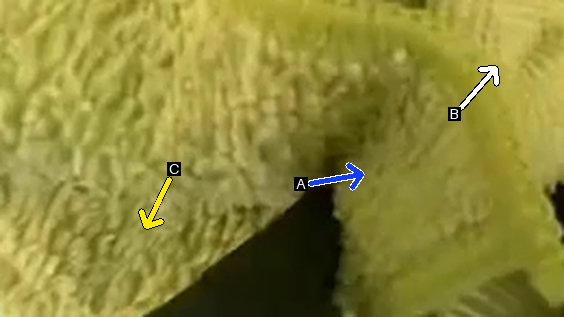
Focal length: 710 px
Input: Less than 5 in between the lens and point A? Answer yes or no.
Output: Yes.
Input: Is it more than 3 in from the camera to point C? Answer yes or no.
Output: Yes.
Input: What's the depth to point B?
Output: 3.4 in.
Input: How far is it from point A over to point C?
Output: 1.2 in.
